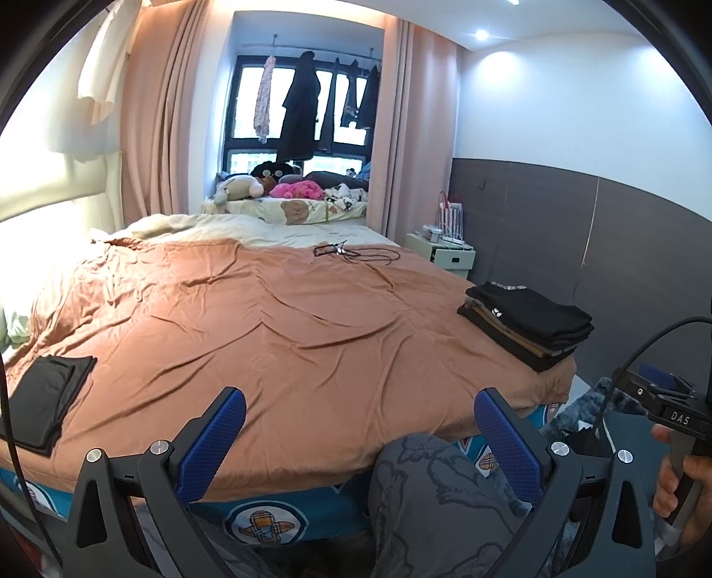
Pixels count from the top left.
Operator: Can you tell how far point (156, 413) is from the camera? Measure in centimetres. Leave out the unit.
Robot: 34.4
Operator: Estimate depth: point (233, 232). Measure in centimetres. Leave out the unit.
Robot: 118.8
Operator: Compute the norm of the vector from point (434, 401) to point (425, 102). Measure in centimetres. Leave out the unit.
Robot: 205.9
